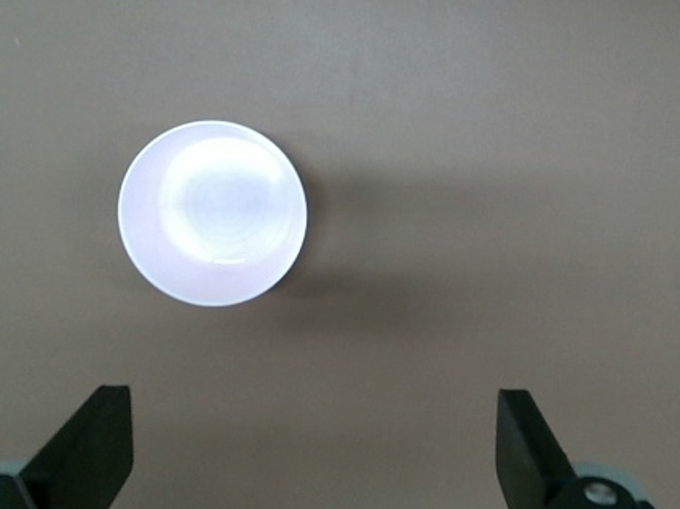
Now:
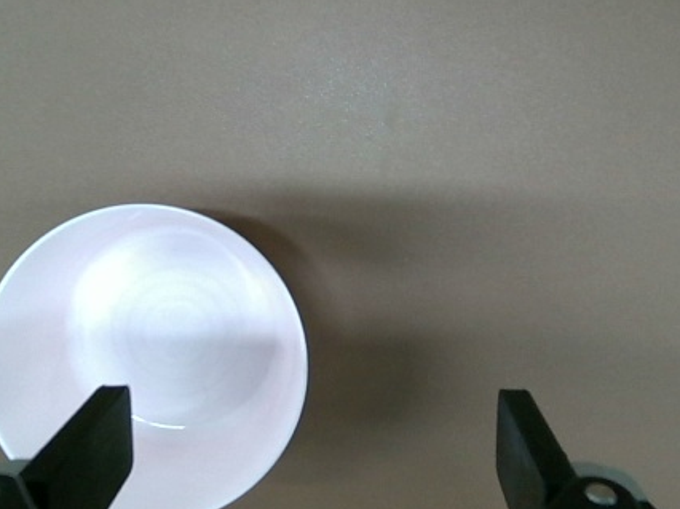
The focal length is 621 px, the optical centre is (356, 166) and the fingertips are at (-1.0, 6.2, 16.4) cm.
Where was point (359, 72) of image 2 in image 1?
[335, 40]
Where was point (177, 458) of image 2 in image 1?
[227, 278]
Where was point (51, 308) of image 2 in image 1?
[153, 187]
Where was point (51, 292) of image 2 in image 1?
[154, 176]
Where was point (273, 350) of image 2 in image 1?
[284, 216]
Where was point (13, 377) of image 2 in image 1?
[135, 225]
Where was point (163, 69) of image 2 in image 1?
[211, 39]
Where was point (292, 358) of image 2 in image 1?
[296, 222]
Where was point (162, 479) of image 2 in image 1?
[218, 286]
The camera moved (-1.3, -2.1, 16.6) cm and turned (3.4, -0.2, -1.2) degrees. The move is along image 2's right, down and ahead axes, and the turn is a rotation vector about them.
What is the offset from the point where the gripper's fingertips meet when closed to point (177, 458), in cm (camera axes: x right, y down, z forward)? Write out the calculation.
Match in image 1: (227, 278)
Lens distortion: small
With the camera's turn undone = (227, 278) rotated by (-3.4, 0.2, 1.2) degrees = (225, 314)
Disparity in y = 314 - 458 = -144 px
Pixels from centre = 314 - 166 = 148 px
Depth = (focal length * move down - pixels from centre * move ahead) / disparity = (621 * (-2.1) - 148 * 16.6) / (-144) = (-1304.1 - 2456.8) / (-144) = -3760.9 / (-144) = 26.1 cm
Right of the camera = (x - centre x) * depth / focal length = (177 - 356) * 26.1 / 621 = -7.5 cm
Down from the camera = (y - centre y) * depth / focal length = (458 - 166) * 26.1 / 621 = 12.3 cm
Offset = (right, down, depth) - fingertips = (-7.5, 12.3, 26.1) - (-1.0, 6.2, 16.4) = (-6.5, 6.1, 9.7) cm
Between the fingers? no
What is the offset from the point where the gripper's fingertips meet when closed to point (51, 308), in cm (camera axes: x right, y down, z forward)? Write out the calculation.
Match in image 1: (153, 187)
Lens distortion: small
With the camera's turn undone = (153, 187) rotated by (-3.4, 0.2, 1.2) degrees = (154, 220)
Disparity in x = 154 - 51 = 103 px
Pixels from centre = 154 - 356 = -202 px
Depth = (focal length * move right - pixels from centre * move ahead) / disparity = (621 * (-1.3) - (-202) * 16.6) / 103 = (-807.3 - (-3353.2)) / 103 = 2545.9 / 103 = 24.7 cm
Right of the camera = (x - centre x) * depth / focal length = (51 - 356) * 24.7 / 621 = -12.1 cm
Down from the camera = (y - centre y) * depth / focal length = (308 - 166) * 24.7 / 621 = 5.6 cm
Offset = (right, down, depth) - fingertips = (-12.1, 5.6, 24.7) - (-1.0, 6.2, 16.4) = (-11.1, -0.6, 8.3) cm
Between the fingers? no
